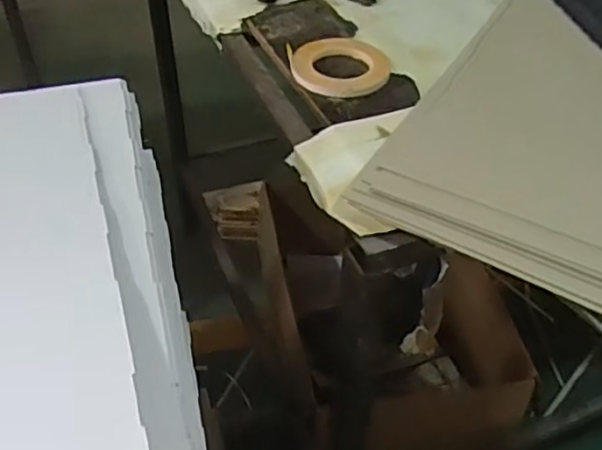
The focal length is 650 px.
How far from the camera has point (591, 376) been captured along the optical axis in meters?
1.62

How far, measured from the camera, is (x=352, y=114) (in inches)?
29.98

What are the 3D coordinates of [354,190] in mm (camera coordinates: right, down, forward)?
(53, -34, 647)

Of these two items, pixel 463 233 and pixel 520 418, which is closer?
pixel 463 233

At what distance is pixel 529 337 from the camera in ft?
5.68

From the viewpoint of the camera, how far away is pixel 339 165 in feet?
2.31

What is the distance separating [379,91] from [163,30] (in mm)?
868

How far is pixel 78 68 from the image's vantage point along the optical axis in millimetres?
2071

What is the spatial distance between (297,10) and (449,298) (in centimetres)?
82.0

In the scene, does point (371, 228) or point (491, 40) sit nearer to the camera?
point (371, 228)

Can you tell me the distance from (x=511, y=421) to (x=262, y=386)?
1.732 feet

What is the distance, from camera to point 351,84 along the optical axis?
2.663ft

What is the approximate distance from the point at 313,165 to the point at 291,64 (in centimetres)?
18.9

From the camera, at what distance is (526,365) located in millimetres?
1280

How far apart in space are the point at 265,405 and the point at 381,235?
885mm

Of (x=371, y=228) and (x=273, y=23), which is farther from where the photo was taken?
(x=273, y=23)

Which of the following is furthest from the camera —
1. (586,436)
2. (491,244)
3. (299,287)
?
(299,287)

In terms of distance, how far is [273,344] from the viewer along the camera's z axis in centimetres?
143.1

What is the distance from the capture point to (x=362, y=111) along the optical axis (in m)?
0.76

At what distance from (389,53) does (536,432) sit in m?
0.84

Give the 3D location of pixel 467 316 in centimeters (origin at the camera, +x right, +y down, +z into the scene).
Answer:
(37.2, 20.4, 145.1)

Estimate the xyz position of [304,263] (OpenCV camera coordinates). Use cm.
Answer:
(1.0, 11.3, 187.4)

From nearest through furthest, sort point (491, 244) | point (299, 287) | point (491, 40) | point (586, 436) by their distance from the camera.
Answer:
point (491, 244), point (491, 40), point (586, 436), point (299, 287)
